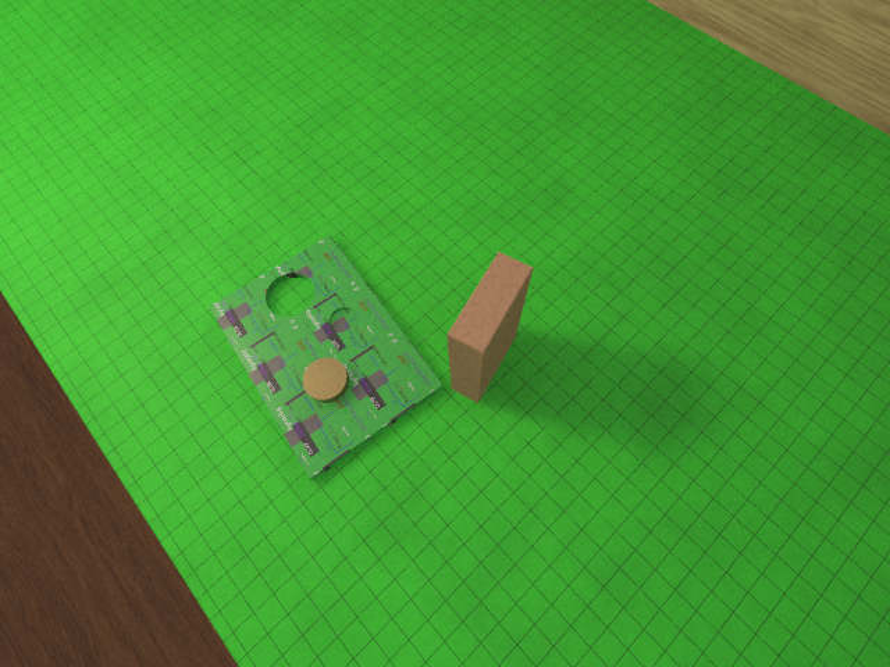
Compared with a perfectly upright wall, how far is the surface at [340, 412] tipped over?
~90 deg
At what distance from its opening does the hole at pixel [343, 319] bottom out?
~0.4 cm
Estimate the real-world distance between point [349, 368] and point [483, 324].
~15.3 cm
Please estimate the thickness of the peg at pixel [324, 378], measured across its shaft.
~3.5 cm
